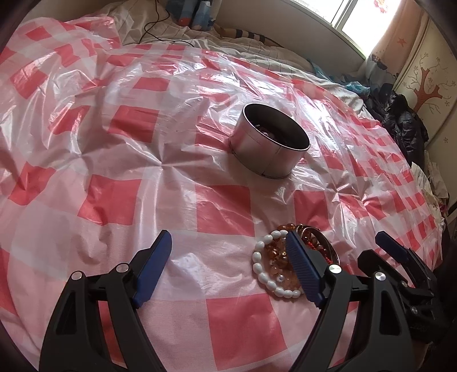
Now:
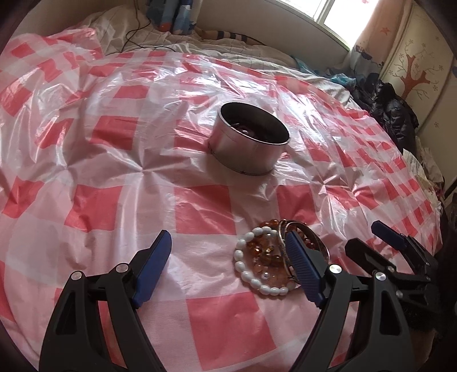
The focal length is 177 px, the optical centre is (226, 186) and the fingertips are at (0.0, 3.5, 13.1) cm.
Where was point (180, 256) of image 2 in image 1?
[200, 256]
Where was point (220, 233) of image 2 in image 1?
[239, 234]
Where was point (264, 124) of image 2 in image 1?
[284, 128]
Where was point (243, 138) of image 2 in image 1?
[266, 140]
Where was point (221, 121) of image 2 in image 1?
[245, 121]
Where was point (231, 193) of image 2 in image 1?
[251, 194]
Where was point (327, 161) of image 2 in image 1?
[340, 169]
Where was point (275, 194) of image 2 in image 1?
[292, 198]
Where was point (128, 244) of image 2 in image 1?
[147, 241]
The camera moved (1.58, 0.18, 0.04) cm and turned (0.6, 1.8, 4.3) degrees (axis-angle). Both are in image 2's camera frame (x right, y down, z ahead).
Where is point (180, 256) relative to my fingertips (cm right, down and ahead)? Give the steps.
Same point in image 1: (200, 256)
Lens distortion: too large to triangulate
Depth ≈ 12.4 cm
Right of the camera ≈ -3.6 cm
Down from the camera ≈ 5.4 cm
From the fingertips = (right, down, depth) - fingertips = (-3.6, 5.4, 12.4) - (0.0, 3.5, 13.1) = (-3.6, 1.9, -0.7) cm
Between the fingers? maybe
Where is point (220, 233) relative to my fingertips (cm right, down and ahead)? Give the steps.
Same point in image 1: (239, 234)
Lens distortion: too large to triangulate
Depth ≈ 15.2 cm
Right of the camera = (x - centre x) · depth / focal length = (220 - 226) · 15.2 / 177 = -0.5 cm
Down from the camera = (y - centre y) · depth / focal length = (233 - 186) · 15.2 / 177 = 4.0 cm
From the fingertips = (right, down, depth) - fingertips = (-0.5, 4.0, 15.2) - (0.0, 3.5, 13.1) = (-0.5, 0.5, 2.1) cm
Between the fingers? no
